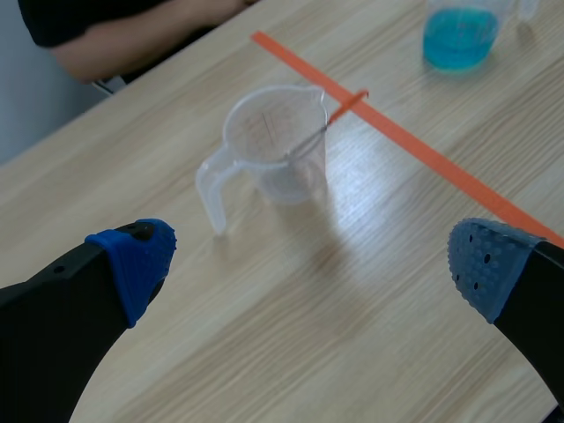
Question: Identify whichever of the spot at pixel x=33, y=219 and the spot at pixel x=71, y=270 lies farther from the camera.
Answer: In terms of distance to the camera, between the spot at pixel x=33, y=219 and the spot at pixel x=71, y=270 the larger belongs to the spot at pixel x=33, y=219.

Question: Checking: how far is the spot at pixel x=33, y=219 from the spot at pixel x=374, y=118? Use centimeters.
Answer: A string stretched from the spot at pixel x=33, y=219 to the spot at pixel x=374, y=118 would measure 42.5 cm.

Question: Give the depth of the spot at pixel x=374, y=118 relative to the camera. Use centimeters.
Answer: Measured from the camera, the spot at pixel x=374, y=118 is 39.3 cm away.

